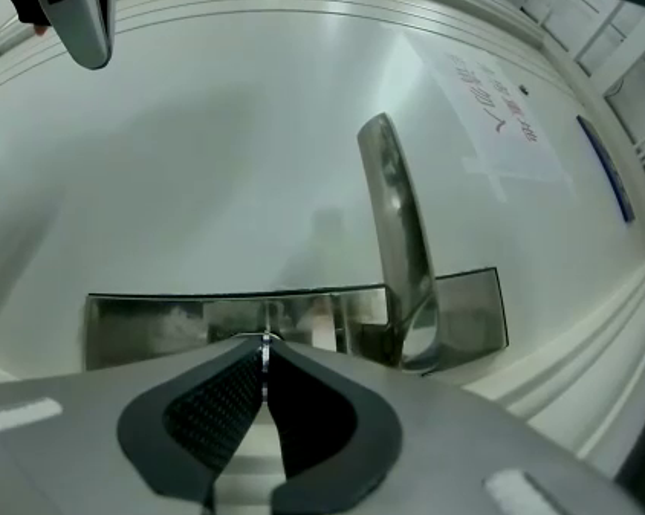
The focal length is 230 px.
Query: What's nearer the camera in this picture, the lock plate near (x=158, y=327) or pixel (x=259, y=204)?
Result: The lock plate near (x=158, y=327) is the nearer one.
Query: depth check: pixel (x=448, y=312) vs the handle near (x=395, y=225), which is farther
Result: Pixel (x=448, y=312) is further.
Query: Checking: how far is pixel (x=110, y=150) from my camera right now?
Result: Pixel (x=110, y=150) sits about 0.148 m away.
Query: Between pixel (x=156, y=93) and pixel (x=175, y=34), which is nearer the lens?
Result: The nearer one is pixel (x=156, y=93).
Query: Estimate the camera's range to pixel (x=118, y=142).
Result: I'd say 0.151 m.
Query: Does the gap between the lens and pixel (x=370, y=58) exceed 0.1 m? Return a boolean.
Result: true
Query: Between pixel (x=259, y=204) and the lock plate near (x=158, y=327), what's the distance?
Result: I'd say 0.116 m.
